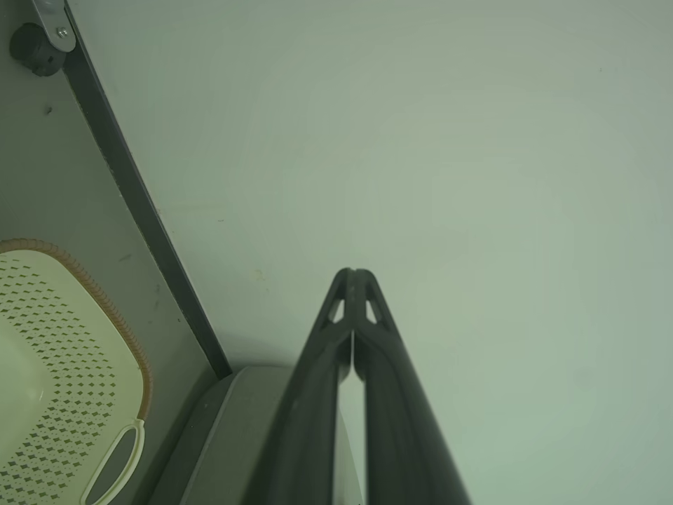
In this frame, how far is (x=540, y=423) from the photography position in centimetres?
83.5

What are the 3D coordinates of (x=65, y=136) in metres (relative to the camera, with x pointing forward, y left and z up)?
(0.535, 0.421, 0.181)

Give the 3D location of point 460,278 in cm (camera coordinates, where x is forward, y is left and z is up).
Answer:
(64.9, -24.4, -5.0)

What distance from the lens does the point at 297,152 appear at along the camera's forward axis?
0.562 m

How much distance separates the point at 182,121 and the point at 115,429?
1.530 feet

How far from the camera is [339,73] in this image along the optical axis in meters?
0.492

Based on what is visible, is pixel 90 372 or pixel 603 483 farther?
pixel 603 483

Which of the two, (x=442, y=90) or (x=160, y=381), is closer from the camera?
(x=442, y=90)

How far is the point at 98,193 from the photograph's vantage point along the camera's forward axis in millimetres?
594

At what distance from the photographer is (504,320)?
686 mm

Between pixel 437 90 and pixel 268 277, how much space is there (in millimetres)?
462

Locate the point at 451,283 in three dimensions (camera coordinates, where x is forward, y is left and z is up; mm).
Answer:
(658, -229, -60)

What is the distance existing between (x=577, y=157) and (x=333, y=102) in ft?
1.248

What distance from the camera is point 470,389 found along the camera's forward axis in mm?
807

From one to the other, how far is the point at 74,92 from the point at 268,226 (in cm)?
36.9

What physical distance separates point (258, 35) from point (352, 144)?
7.78 inches

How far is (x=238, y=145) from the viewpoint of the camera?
569mm

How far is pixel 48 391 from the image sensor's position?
0.475 metres

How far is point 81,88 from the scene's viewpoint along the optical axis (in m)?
0.543

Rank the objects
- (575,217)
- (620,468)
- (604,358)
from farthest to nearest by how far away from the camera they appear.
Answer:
(620,468), (604,358), (575,217)

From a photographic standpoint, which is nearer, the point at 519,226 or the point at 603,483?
the point at 519,226

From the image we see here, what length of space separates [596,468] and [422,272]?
0.869m

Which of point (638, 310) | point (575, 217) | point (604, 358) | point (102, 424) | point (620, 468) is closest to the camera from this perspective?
point (102, 424)
